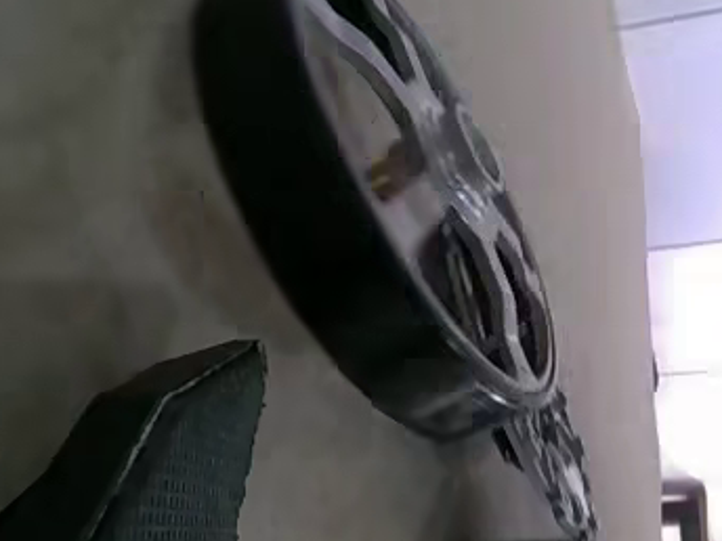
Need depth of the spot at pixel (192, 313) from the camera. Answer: 113 millimetres
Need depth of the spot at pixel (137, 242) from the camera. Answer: 107 millimetres
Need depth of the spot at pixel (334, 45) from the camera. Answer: 128 millimetres
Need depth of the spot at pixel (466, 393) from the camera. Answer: 141 millimetres
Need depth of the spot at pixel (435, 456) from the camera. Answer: 194 millimetres
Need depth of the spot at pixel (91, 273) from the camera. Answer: 100 millimetres
